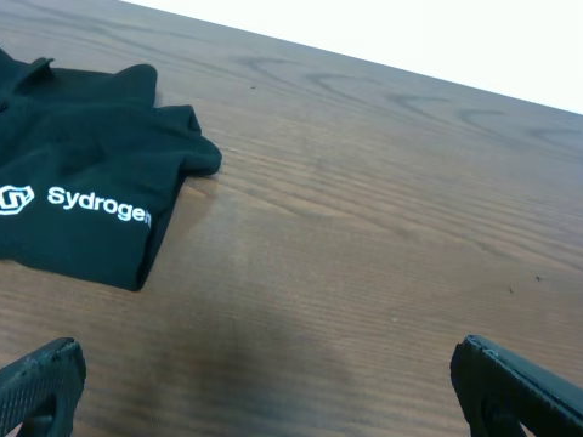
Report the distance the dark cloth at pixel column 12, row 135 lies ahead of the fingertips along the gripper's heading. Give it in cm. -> 18.4cm
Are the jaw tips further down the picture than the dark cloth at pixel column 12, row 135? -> yes
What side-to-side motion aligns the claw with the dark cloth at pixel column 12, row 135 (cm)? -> left: 16.9cm
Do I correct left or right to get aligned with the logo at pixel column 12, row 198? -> left
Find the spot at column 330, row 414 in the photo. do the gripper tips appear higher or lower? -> higher
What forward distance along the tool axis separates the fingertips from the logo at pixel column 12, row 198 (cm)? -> 13.2cm
